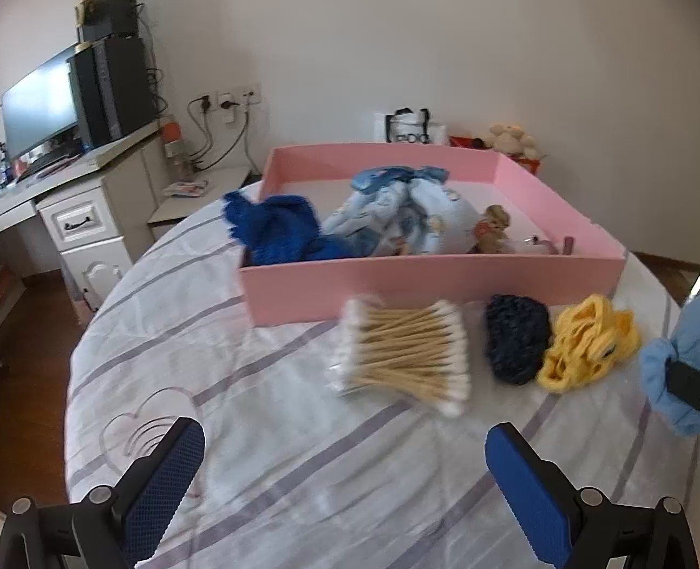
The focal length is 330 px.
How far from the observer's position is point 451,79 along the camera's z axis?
1.166 meters

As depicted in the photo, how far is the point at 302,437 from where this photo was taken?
161 mm

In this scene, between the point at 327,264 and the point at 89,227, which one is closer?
the point at 327,264

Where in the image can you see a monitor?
(41, 106)

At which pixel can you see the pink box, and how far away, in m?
(396, 279), 0.223 m

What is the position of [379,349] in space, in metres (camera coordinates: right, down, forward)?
(0.016, 0.035, 0.183)

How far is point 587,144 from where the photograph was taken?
1.304 meters

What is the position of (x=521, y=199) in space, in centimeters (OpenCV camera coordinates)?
(20.0, -10.5, 35.9)

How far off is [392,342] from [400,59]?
4.329 feet

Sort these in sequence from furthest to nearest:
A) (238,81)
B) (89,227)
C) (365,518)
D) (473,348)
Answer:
1. (238,81)
2. (89,227)
3. (473,348)
4. (365,518)

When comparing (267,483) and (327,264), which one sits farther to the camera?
(327,264)

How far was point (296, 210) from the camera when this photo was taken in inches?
8.56

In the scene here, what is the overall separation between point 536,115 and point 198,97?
56.44 inches

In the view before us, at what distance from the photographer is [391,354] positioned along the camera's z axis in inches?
7.16

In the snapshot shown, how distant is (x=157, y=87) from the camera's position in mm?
1067

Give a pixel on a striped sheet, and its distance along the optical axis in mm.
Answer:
(287, 490), 138 mm

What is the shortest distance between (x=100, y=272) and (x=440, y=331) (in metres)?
1.181

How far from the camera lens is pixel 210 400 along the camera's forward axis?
0.177 meters

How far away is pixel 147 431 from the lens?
0.157m

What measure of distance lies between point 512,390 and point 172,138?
1384 millimetres
